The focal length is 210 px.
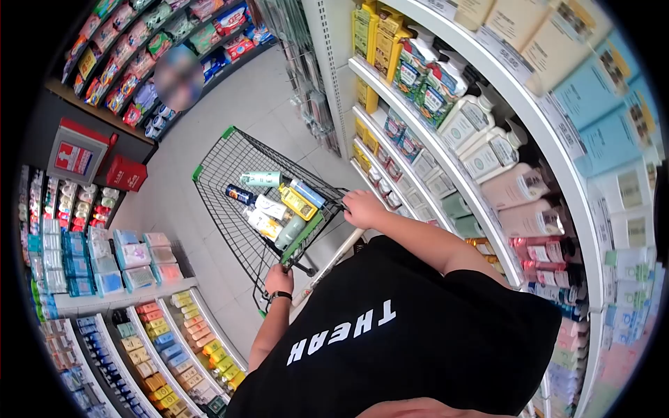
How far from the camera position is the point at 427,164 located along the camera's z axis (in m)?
0.673

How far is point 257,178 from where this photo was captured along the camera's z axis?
112.0 centimetres

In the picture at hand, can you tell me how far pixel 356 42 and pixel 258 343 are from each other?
846 mm

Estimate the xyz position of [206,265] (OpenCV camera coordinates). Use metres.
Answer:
(-1.279, 0.478, 1.636)

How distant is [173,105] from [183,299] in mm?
2101

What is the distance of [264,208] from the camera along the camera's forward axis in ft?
3.669

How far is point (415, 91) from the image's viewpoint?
45.3cm

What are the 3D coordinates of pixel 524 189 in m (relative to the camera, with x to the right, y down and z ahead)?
(0.360, -0.048, 0.313)

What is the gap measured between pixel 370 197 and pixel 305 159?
1225 millimetres

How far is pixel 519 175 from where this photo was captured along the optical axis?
314mm

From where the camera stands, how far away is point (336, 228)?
1.673m

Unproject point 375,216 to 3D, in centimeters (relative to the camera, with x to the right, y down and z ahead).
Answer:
(8.0, 0.7, 56.0)

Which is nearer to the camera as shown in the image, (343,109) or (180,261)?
(343,109)

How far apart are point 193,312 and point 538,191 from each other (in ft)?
6.933

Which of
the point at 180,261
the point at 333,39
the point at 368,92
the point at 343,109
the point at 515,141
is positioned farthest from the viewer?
the point at 180,261

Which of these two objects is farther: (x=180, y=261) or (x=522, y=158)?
(x=180, y=261)

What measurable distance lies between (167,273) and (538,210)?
6.824 ft

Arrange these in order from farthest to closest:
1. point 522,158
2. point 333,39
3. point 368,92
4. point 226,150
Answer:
point 226,150 → point 368,92 → point 333,39 → point 522,158

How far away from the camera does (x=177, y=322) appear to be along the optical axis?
123.0 centimetres

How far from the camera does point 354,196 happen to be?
24.54 inches

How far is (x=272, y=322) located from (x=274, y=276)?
6.75 inches

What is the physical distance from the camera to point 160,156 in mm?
1852
